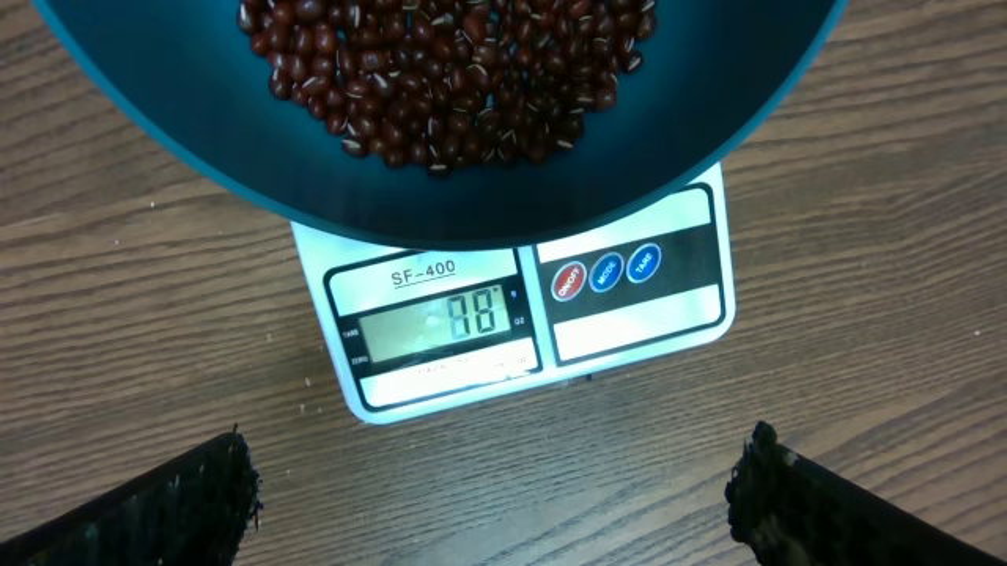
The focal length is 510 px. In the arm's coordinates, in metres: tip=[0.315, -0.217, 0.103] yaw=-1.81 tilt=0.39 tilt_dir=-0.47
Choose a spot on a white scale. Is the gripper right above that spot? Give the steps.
White scale: at (460, 327)
Spot straight below the gripper: (479, 356)
Error right in the picture ≈ -0.008 m
Error up in the picture ≈ 0.010 m
Picture right, in the arm's axes = (cos(yaw), sin(yaw)) = (cos(-1.81), sin(-1.81)) = (-0.237, -0.972)
Picture up, in the arm's axes = (-sin(yaw), cos(yaw)) = (0.972, -0.237)
Move = error right × picture right + error up × picture up = -0.008 × (-0.237, -0.972) + 0.010 × (0.972, -0.237) = (0.012, 0.005) m
Goal = tip + move = (0.315, -0.217) + (0.012, 0.005) = (0.327, -0.212) m
Distance to move = √(0.012² + 0.005²) = 0.013 m
Lined up (within 0.02 m)? 0.013 < 0.02, so yes
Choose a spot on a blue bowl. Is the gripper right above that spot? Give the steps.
Blue bowl: at (162, 52)
Spot straight below the gripper: (479, 356)
Error right in the picture ≈ -0.074 m
Error up in the picture ≈ 0.082 m
Picture right, in the arm's axes = (cos(yaw), sin(yaw)) = (cos(-1.81), sin(-1.81)) = (-0.237, -0.972)
Picture up, in the arm's axes = (-sin(yaw), cos(yaw)) = (0.972, -0.237)
Move = error right × picture right + error up × picture up = -0.074 × (-0.237, -0.972) + 0.082 × (0.972, -0.237) = (0.097, 0.052) m
Goal = tip + move = (0.315, -0.217) + (0.097, 0.052) = (0.412, -0.165) m
Distance to move = √(0.097² + 0.052²) = 0.110 m
Lined up (within 0.02 m)? 0.110 ≥ 0.02, so no
